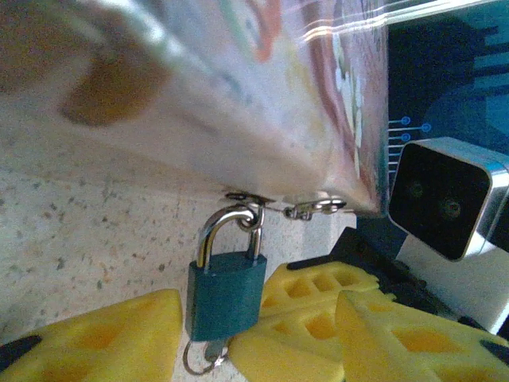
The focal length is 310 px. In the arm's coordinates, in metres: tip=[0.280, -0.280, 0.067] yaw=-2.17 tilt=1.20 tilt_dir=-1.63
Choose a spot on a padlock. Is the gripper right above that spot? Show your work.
Padlock: pixel (227, 296)
Where the gripper would land: (243, 301)
Error right in the picture: about -0.006 m
Error up in the picture: about 0.003 m
Picture right, in the arm's axes = (cos(yaw), sin(yaw)) = (cos(-2.17), sin(-2.17)) = (-0.564, -0.826)
Picture up, in the arm's axes = (-sin(yaw), cos(yaw)) = (0.826, -0.564)
Move = error right * picture right + error up * picture up = -0.006 * (-0.564, -0.826) + 0.003 * (0.826, -0.564) = (0.006, 0.003) m
Target = tip + move = (0.280, -0.280) + (0.006, 0.003) = (0.286, -0.277) m
Distance to move = sqrt(0.006^2 + 0.003^2) = 0.007 m
Lined up (within 0.02 m)? 0.007 < 0.02, so yes
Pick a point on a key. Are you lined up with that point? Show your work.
Key: pixel (211, 352)
Where the gripper would land: (243, 301)
Error right in the picture: about 0.007 m (as if seen from straight overhead; perspective puts the point's pixel left of the landing spot)
Error up in the picture: about -0.022 m
Picture right, in the arm's axes = (cos(yaw), sin(yaw)) = (cos(-2.17), sin(-2.17)) = (-0.564, -0.826)
Picture up, in the arm's axes = (-sin(yaw), cos(yaw)) = (0.826, -0.564)
Move = error right * picture right + error up * picture up = 0.007 * (-0.564, -0.826) + (-0.022) * (0.826, -0.564) = (-0.022, 0.007) m
Target = tip + move = (0.280, -0.280) + (-0.022, 0.007) = (0.258, -0.273) m
Distance to move = sqrt((-0.022)^2 + 0.007^2) = 0.023 m
Lined up (within 0.02 m)? 0.023 >= 0.02, so no
